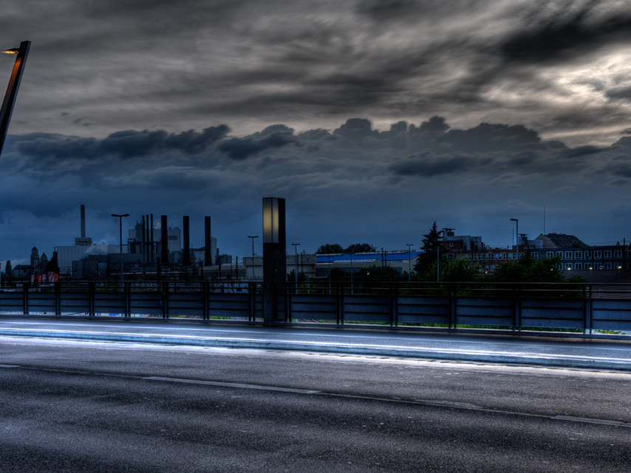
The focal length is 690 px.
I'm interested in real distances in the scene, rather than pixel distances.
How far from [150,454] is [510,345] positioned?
34.9 ft

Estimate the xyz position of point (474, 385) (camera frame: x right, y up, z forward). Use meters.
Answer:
(2.46, -2.32, 10.71)

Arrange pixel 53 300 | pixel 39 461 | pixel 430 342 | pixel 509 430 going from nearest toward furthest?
pixel 39 461
pixel 509 430
pixel 430 342
pixel 53 300

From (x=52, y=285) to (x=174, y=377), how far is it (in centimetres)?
1763

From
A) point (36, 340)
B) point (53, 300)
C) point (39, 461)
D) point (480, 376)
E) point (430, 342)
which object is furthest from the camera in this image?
point (53, 300)

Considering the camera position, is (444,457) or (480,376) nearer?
(444,457)

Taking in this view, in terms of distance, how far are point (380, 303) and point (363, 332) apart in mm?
1313

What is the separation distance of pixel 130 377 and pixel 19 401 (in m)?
2.44

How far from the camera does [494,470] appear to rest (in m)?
6.10

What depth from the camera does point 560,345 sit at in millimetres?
15338

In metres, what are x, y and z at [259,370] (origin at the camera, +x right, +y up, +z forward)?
(-1.01, -2.44, 12.45)

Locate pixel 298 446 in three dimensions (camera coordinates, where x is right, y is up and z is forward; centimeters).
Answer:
(-18, -213, 699)

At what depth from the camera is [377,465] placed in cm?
627

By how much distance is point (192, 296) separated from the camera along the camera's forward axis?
78.7ft

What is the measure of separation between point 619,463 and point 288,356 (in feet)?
29.6

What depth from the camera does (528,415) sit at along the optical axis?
8.46m

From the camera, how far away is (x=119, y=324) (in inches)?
918

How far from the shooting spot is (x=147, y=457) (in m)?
6.55

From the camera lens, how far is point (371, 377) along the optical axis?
1159 cm

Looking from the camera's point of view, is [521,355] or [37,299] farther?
[37,299]

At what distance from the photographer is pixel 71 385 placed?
11.0 m

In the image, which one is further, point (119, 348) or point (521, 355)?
point (119, 348)

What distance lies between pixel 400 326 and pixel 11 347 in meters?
10.4
